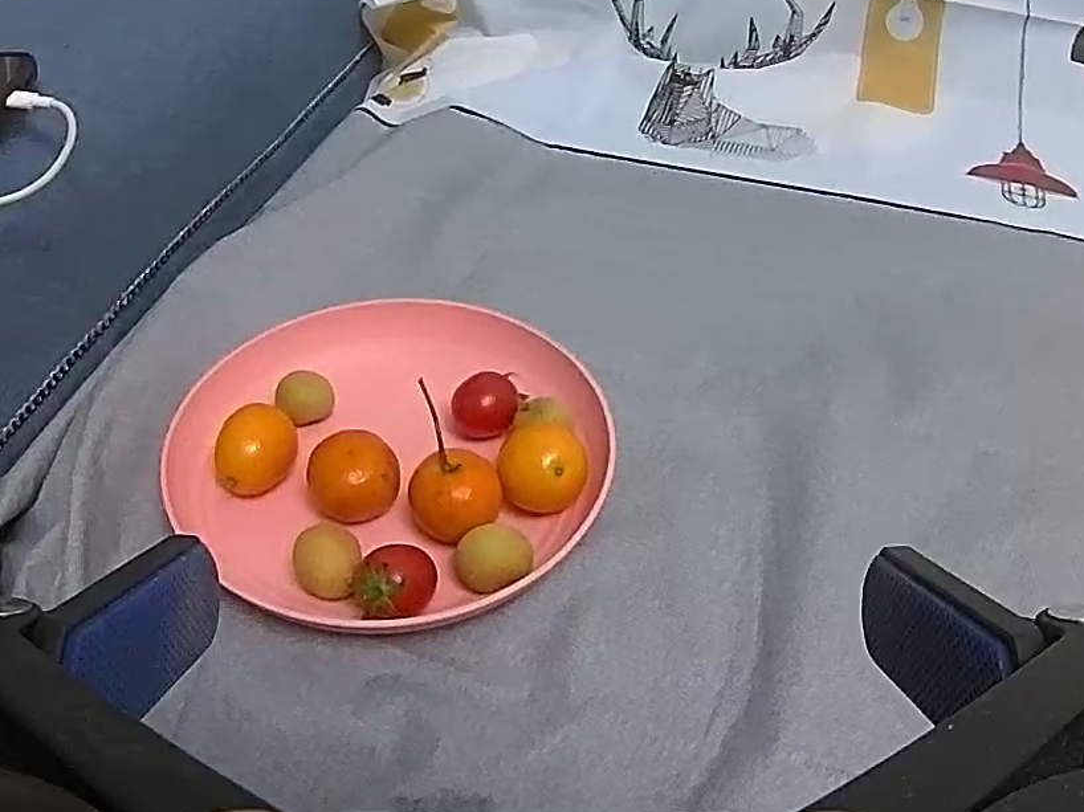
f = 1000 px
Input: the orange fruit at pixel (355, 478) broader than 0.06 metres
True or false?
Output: False.
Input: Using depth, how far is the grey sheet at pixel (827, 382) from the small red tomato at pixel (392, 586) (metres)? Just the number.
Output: 0.248
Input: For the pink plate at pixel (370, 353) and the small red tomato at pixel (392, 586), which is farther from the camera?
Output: pink plate
